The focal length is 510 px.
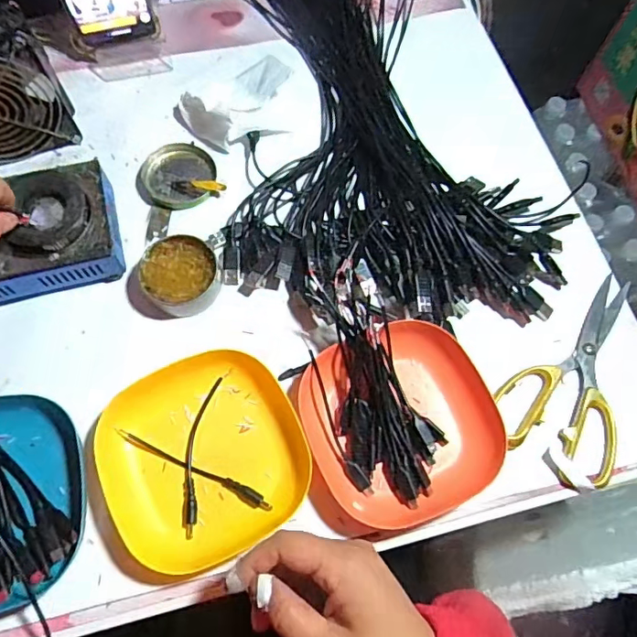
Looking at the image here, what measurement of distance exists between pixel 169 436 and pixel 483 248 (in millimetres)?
299

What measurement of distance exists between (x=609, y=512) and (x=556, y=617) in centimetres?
11.7

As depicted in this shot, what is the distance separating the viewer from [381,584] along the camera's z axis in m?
0.293

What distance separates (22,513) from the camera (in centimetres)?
36.6

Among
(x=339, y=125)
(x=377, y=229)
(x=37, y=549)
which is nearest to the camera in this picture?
(x=37, y=549)

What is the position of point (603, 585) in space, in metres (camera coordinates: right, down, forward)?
(0.238, 0.223, 0.427)

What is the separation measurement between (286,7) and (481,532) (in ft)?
2.054

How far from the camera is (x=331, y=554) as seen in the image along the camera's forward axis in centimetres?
29.4

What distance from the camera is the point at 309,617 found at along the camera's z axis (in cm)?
28.5

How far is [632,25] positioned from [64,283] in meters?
0.834

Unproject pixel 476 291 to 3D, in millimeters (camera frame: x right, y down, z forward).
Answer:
(134, -23, 436)

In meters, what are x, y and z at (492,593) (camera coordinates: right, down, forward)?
(0.153, 0.242, 0.451)

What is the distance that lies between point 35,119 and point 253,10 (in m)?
0.262

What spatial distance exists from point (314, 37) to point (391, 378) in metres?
0.375

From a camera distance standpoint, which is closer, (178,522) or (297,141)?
(178,522)

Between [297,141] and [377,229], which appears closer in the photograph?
[377,229]

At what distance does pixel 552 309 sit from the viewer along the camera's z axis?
1.433ft

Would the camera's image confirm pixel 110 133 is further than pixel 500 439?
Yes

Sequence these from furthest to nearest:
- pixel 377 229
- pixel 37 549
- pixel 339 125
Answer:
1. pixel 339 125
2. pixel 377 229
3. pixel 37 549

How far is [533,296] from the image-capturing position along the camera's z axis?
0.438 meters

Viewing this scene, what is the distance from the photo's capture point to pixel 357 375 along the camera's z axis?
1.299 feet

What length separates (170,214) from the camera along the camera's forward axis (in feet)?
1.525

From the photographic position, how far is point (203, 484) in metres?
0.380
